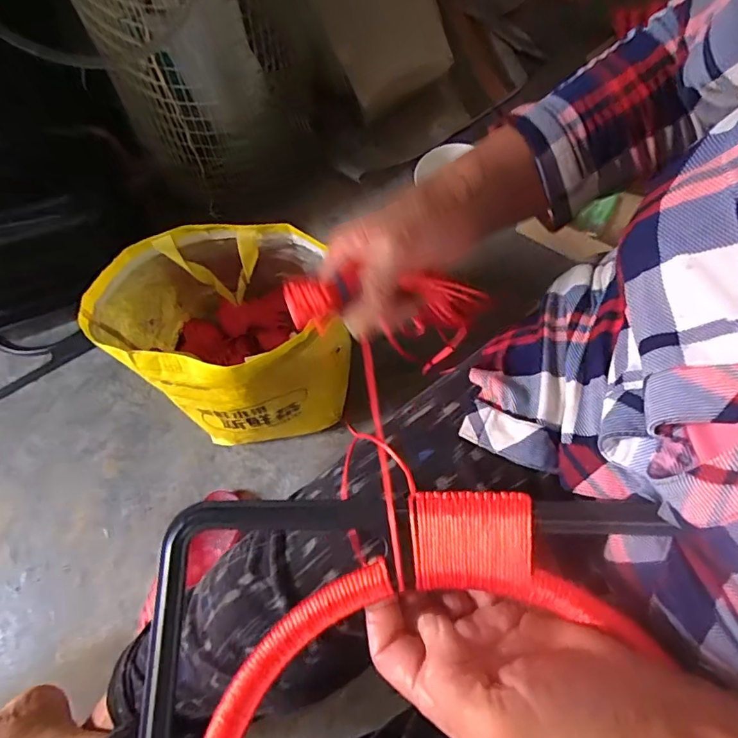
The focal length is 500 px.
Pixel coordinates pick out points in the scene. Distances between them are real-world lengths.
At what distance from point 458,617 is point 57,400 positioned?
76.8 centimetres

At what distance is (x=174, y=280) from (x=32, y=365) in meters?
0.380

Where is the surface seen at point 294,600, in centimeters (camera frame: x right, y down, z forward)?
(-5.2, 16.1, 35.1)

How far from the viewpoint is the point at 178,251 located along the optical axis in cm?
60.8

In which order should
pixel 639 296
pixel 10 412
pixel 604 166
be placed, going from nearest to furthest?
pixel 639 296, pixel 604 166, pixel 10 412

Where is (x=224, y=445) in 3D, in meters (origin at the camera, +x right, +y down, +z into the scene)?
(-0.213, 0.113, 0.742)

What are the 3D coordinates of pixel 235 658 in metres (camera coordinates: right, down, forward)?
(-0.097, 0.211, 0.368)

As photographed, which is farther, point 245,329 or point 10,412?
point 10,412

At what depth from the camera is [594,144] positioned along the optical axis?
34.8 cm

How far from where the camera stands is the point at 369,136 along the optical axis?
0.863m

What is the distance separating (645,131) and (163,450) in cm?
69.9

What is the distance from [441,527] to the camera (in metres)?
0.276

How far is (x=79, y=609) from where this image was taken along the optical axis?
0.675 m

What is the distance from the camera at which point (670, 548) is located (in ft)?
0.864

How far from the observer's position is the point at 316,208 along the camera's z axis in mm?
886

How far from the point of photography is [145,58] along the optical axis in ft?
1.991

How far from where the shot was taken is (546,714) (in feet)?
0.663

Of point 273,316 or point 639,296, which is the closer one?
point 639,296

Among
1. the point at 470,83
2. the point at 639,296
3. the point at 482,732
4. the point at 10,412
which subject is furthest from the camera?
the point at 470,83

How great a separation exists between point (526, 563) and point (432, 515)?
54 mm

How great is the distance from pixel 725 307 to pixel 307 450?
0.580 meters

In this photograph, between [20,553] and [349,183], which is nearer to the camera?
[20,553]

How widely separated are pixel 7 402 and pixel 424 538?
827mm
